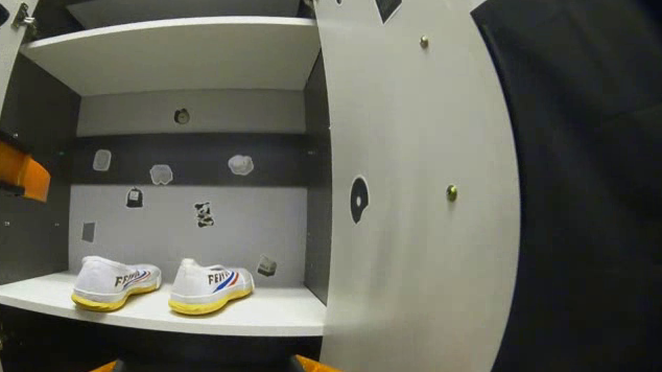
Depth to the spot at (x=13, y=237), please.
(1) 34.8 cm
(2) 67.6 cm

1

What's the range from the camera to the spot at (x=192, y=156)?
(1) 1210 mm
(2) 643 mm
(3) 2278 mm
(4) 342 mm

2

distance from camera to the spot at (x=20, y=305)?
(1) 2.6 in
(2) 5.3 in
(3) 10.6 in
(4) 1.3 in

3

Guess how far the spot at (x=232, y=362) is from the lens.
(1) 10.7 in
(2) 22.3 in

2

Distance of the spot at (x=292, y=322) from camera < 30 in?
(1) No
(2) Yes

2

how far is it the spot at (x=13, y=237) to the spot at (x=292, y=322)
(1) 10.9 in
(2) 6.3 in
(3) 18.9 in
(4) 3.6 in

3

